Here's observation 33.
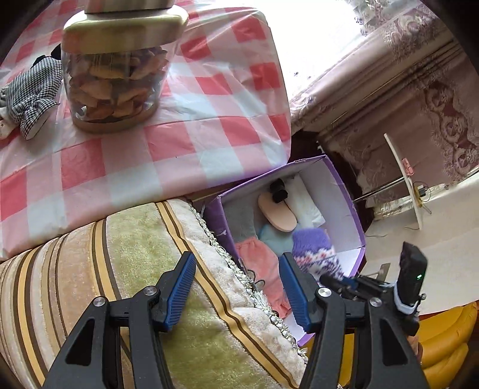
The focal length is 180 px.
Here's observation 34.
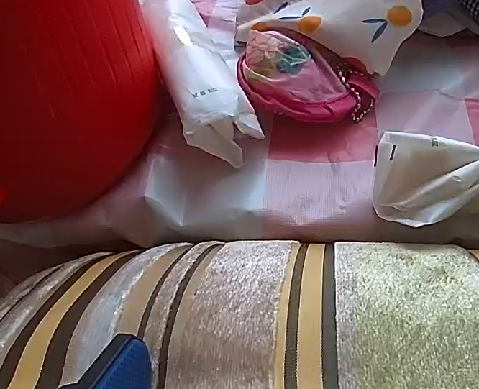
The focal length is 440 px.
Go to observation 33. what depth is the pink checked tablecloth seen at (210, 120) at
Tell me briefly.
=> Roughly 248 mm from the viewpoint.
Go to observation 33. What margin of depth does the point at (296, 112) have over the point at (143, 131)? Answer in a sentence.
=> It's 831 mm deeper.
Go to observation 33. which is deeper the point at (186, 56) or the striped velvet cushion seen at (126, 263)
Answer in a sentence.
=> The farther one is the point at (186, 56).
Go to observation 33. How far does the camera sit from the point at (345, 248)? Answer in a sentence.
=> It's about 407 mm away.
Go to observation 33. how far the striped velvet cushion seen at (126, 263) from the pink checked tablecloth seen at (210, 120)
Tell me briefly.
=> About 221 mm apart.
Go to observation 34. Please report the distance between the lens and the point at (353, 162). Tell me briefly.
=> Around 216 mm.
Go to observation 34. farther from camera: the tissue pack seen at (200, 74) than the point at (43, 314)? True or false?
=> true
